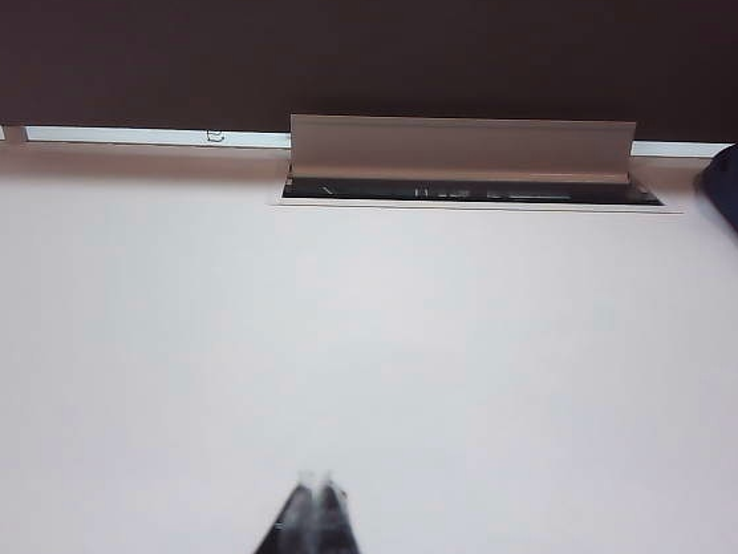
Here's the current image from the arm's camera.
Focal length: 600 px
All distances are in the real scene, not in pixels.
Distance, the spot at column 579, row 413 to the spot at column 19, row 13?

about 637 mm

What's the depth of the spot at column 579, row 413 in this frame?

about 321 mm

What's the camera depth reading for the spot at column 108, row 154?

about 677 mm

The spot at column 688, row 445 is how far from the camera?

about 303 mm

